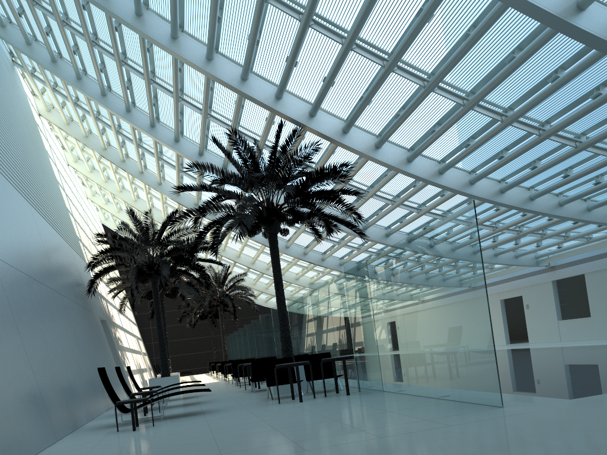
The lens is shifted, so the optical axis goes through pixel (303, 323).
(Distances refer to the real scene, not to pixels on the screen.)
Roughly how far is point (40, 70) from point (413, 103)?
1527 cm

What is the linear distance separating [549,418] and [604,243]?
1562cm

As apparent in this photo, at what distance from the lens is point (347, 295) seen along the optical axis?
10.2 metres

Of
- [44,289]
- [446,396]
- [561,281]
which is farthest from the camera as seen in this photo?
[561,281]

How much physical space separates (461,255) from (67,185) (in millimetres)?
23469

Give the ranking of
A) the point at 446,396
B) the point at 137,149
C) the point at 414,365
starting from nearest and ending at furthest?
the point at 446,396 < the point at 414,365 < the point at 137,149

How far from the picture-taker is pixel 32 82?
21.0 meters

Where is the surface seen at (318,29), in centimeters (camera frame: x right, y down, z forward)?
(30, -594, 1042)

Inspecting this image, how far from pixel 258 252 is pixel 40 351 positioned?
19.5 m

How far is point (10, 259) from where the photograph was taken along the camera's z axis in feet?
31.6

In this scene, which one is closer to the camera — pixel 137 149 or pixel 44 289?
pixel 44 289

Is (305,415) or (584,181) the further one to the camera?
(584,181)

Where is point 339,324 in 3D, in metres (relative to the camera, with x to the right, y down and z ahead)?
(0.88, 0.02, 12.52)

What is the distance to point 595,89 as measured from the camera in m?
10.1

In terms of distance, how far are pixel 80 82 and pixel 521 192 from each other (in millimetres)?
15060

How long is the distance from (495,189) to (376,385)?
25.1ft

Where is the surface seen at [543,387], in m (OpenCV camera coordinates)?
(3.84, 1.02, 8.27)

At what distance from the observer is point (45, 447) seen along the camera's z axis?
310 inches

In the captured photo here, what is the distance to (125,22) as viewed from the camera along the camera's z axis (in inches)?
493

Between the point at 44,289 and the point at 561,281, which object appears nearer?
the point at 44,289

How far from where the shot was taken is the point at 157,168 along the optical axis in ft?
73.5

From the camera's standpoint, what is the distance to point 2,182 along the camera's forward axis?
11.2 m

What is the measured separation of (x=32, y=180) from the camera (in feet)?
50.3
